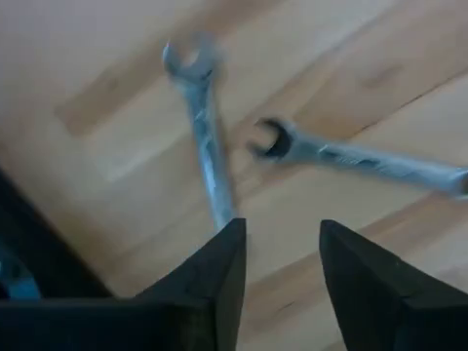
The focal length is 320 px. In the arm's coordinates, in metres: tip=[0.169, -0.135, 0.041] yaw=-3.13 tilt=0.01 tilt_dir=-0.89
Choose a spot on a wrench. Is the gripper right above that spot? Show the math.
Wrench: pixel (296, 146)
Where the gripper would land: (276, 182)
Gap right in the image ≈ 0.009 m
Gap up in the image ≈ 0.018 m
Image right, in the arm's axes = (cos(yaw), sin(yaw)) = (cos(-3.13), sin(-3.13)) = (-1.000, -0.012)
Image up, in the arm's axes = (-sin(yaw), cos(yaw)) = (0.012, -1.000)
Move = gap right · image right + gap up · image up = 0.009 · (-1.000, -0.012) + 0.018 · (0.012, -1.000) = (-0.009, -0.018) m
Target = tip + move = (0.169, -0.135) + (-0.009, -0.018) = (0.160, -0.153) m
Length of the move = √((-0.009)² + (-0.018)²) = 0.02012 m
Lined up (within 0.02 m)? 0.02012 ≥ 0.02, so no
